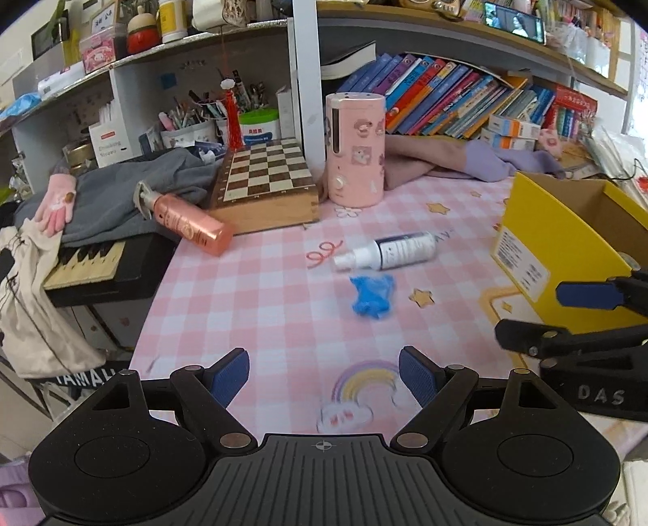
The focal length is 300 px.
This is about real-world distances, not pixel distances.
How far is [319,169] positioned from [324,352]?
1.292 ft

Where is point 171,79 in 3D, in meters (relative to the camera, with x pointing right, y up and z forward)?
(-0.422, 0.549, 0.614)

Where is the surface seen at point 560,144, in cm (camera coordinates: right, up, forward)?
(58.1, 33.6, 52.6)

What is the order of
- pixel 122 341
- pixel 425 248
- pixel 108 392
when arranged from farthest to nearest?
pixel 122 341 → pixel 425 248 → pixel 108 392

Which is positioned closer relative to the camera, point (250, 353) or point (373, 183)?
point (250, 353)

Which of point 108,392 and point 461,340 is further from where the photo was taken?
point 461,340

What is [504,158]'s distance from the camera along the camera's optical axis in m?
0.535

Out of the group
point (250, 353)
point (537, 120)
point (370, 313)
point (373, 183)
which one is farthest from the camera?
point (537, 120)

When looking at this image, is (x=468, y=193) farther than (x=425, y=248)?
Yes

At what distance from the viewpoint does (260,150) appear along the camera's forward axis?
1.719ft

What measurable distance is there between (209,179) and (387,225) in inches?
11.31

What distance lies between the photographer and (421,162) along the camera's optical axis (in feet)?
1.654

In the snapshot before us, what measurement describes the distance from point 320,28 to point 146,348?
765mm

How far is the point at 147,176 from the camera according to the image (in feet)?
1.336

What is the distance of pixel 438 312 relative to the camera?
28.1 cm

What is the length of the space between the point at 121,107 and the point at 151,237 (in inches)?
15.39

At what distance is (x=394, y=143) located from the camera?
1.653 feet

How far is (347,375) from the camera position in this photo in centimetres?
23.7

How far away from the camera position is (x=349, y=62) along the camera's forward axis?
0.462m

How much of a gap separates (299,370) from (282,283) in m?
0.109

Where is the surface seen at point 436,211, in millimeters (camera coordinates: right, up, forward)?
(165, 102, 427)

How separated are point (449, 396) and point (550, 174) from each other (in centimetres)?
76.6

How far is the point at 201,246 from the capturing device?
13.41 inches
